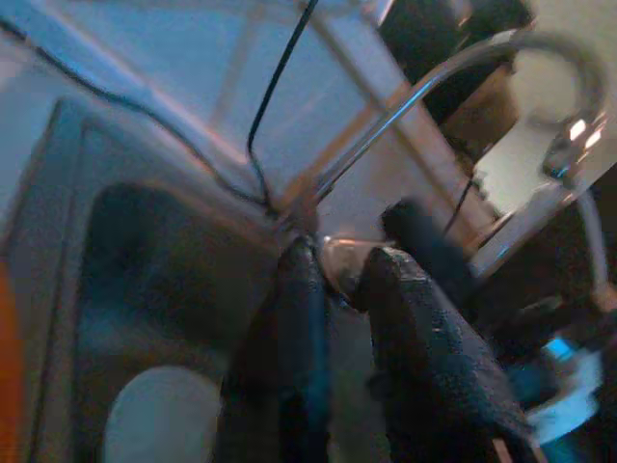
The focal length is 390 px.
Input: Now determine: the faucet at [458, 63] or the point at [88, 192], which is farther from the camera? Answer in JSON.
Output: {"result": "faucet at [458, 63]"}
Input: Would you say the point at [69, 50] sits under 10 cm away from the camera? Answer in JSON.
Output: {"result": false}
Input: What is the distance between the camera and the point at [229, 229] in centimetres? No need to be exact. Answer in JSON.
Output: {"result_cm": 40}
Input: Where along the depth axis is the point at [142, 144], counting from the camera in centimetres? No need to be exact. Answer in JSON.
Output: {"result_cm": 35}
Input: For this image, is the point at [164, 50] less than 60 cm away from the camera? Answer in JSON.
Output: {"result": true}
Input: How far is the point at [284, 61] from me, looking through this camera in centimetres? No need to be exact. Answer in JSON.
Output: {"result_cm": 33}
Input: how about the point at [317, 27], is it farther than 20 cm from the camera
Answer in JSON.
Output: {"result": true}
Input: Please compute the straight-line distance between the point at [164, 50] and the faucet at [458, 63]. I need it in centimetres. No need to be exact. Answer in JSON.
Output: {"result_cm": 30}
